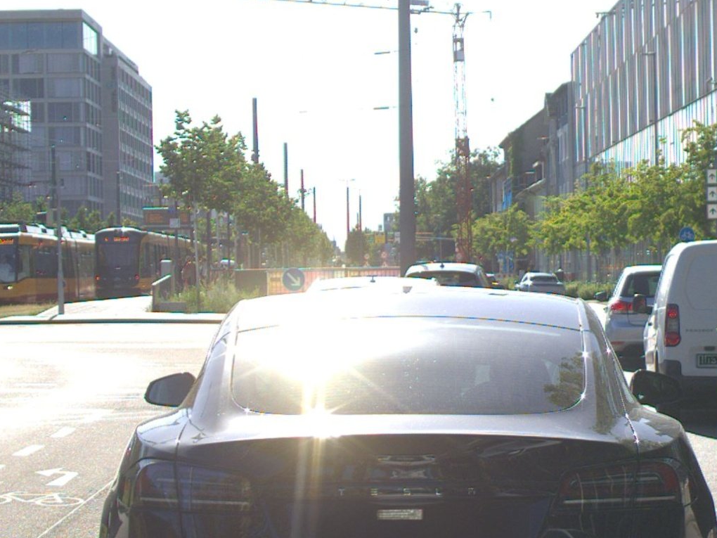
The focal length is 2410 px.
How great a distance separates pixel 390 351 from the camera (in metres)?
6.82

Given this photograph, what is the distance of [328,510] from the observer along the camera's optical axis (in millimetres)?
6667

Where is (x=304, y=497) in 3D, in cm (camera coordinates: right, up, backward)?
(-15, -64, -684)

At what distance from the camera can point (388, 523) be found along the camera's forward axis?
266 inches

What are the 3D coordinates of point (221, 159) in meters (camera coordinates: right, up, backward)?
(-4.14, 3.29, -73.13)

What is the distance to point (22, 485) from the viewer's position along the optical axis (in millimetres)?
16851

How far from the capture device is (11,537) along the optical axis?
1367cm

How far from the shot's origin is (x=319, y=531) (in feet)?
22.1

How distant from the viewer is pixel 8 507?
15338mm

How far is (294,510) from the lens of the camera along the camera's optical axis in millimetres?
6646

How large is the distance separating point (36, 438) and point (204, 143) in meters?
52.3

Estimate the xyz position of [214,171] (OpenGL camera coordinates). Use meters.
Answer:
(-4.41, 2.96, -73.92)

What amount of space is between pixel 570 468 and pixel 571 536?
21cm

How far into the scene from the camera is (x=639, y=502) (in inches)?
269
